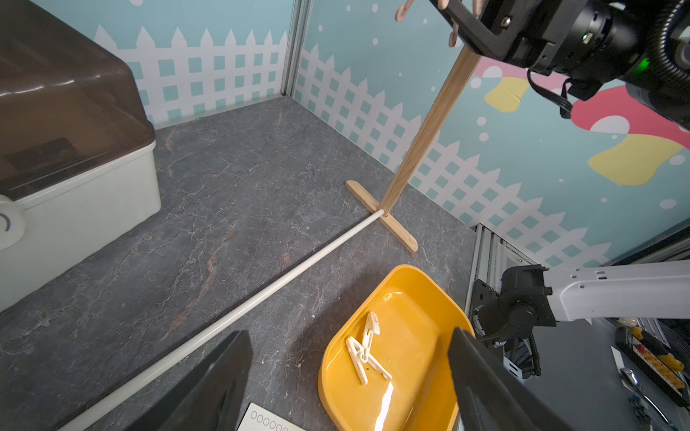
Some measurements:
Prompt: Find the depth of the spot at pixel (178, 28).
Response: Maybe 0.461 metres.

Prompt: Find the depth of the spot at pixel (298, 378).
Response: Maybe 0.312 metres.

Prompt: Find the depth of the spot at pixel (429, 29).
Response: Maybe 0.552 metres.

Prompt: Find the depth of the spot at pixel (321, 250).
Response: Maybe 0.422 metres.

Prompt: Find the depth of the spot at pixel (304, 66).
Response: Maybe 0.760 metres.

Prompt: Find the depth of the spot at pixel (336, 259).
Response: Maybe 0.450 metres.

